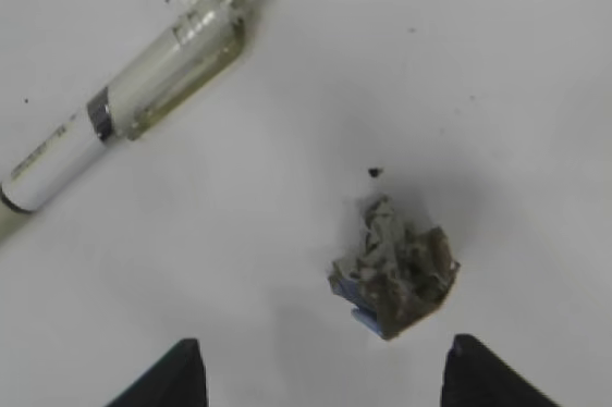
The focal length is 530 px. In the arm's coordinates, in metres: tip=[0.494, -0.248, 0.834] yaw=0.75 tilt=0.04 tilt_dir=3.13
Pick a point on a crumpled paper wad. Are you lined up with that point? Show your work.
Crumpled paper wad: at (395, 278)
Going straight down, the gripper lands at: (322, 262)
Gap right in the image ≈ 0.019 m
Gap up in the image ≈ 0.008 m (as if seen from straight overhead; perspective puts the point's pixel below the landing spot)
Image right, in the arm's axes = (cos(yaw), sin(yaw)) = (cos(0.75), sin(0.75)) = (0.732, 0.682)
Image up, in the arm's axes = (-sin(yaw), cos(yaw)) = (-0.682, 0.732)
Move = gap right * image right + gap up * image up = 0.019 * (0.732, 0.682) + 0.008 * (-0.682, 0.732) = (0.008, 0.019) m
Goal = tip + move = (0.494, -0.248) + (0.008, 0.019) = (0.502, -0.229) m
Length of the move = sqrt(0.008^2 + 0.019^2) = 0.021 m
Lined up (within 0.02 m)? 0.021 >= 0.02, so no
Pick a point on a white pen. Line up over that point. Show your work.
White pen: at (119, 103)
Going straight down, the gripper lands at: (322, 262)
Gap right in the image ≈ -0.054 m
Gap up in the image ≈ 0.048 m
Image right, in the arm's axes = (cos(yaw), sin(yaw)) = (cos(0.75), sin(0.75)) = (0.732, 0.682)
Image up, in the arm's axes = (-sin(yaw), cos(yaw)) = (-0.682, 0.732)
Move = gap right * image right + gap up * image up = -0.054 * (0.732, 0.682) + 0.048 * (-0.682, 0.732) = (-0.072, -0.002) m
Goal = tip + move = (0.494, -0.248) + (-0.072, -0.002) = (0.422, -0.250) m
Length of the move = sqrt((-0.072)^2 + (-0.002)^2) = 0.072 m
Lined up before the move (within 0.02 m)? 0.072 >= 0.02, so no
